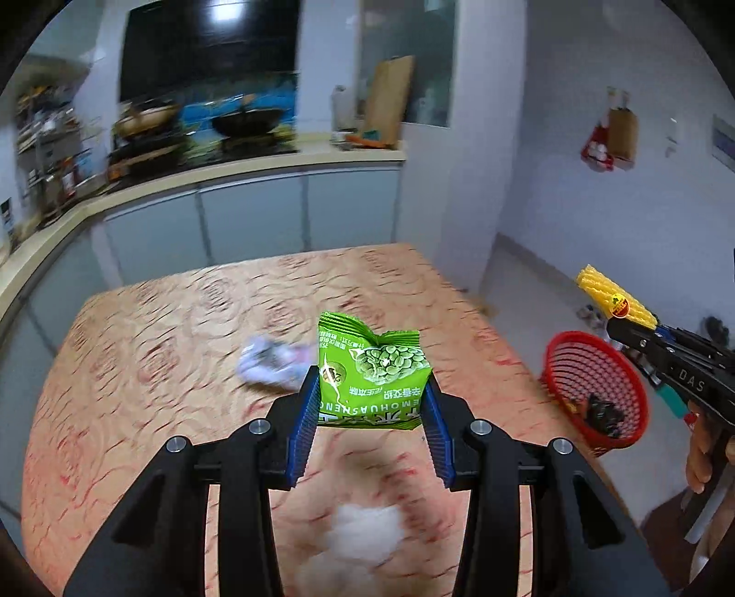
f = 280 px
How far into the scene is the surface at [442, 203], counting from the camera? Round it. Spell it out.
eighty-nine centimetres
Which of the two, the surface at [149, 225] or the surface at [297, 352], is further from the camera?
the surface at [149, 225]
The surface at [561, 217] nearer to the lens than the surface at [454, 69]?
no
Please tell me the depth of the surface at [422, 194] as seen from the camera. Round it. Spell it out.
ninety-six centimetres
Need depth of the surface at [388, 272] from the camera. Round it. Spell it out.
forty-four centimetres
